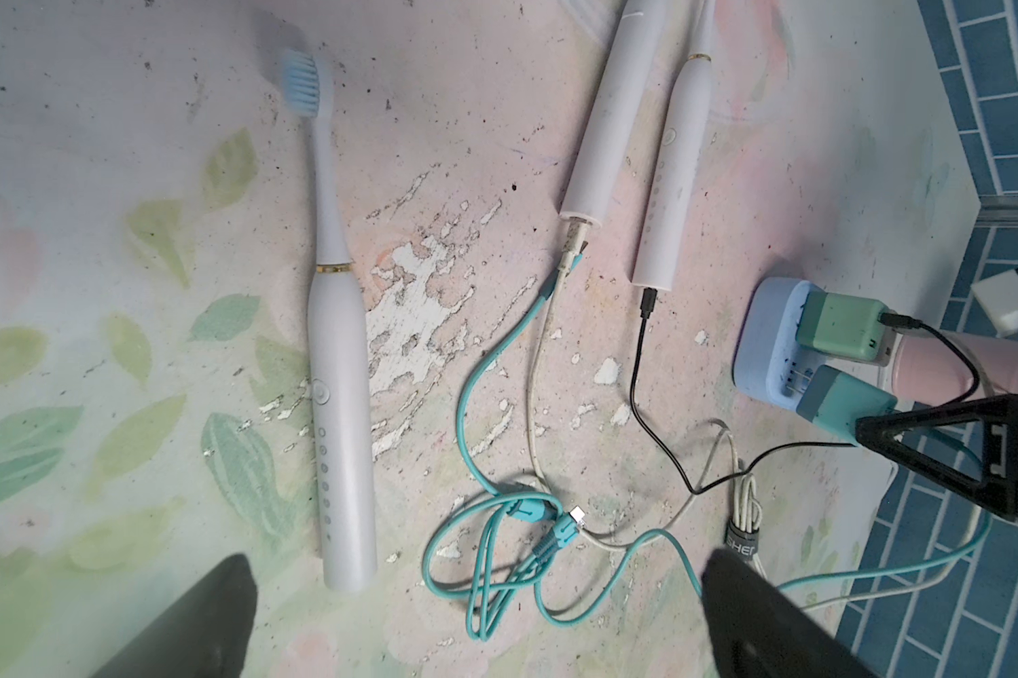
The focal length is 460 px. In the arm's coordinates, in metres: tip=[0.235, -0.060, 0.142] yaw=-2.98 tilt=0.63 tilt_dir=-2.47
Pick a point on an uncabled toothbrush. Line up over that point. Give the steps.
Uncabled toothbrush: pixel (341, 427)
Going straight down, the gripper lands at: (332, 389)
Gap right in the picture ≈ 0.003 m
Gap up in the picture ≈ -0.016 m
Picture right, in the arm's axes = (cos(yaw), sin(yaw)) = (cos(-2.98), sin(-2.98)) = (-0.987, -0.161)
Picture up, in the arm's axes = (-sin(yaw), cos(yaw)) = (0.161, -0.987)
Move = gap right × picture right + gap up × picture up = 0.003 × (-0.987, -0.161) + (-0.016) × (0.161, -0.987) = (-0.006, 0.015) m
Target = tip + move = (0.235, -0.060) + (-0.006, 0.015) = (0.229, -0.045) m
Distance to move = √((-0.006)² + 0.015²) = 0.016 m
Lined up to begin with (within 0.02 m)? 0.016 < 0.02, so yes
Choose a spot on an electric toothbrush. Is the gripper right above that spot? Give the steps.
Electric toothbrush: pixel (608, 97)
Going straight down, the gripper lands at: (332, 389)
Gap right in the picture ≈ 0.159 m
Gap up in the picture ≈ 0.126 m
Picture right, in the arm's axes = (cos(yaw), sin(yaw)) = (cos(-2.98), sin(-2.98)) = (-0.987, -0.161)
Picture up, in the arm's axes = (-sin(yaw), cos(yaw)) = (0.161, -0.987)
Move = gap right × picture right + gap up × picture up = 0.159 × (-0.987, -0.161) + 0.126 × (0.161, -0.987) = (-0.137, -0.150) m
Target = tip + move = (0.235, -0.060) + (-0.137, -0.150) = (0.098, -0.210) m
Distance to move = √((-0.137)² + (-0.150)²) = 0.203 m
Lined up (within 0.02 m)? 0.203 ≥ 0.02, so no
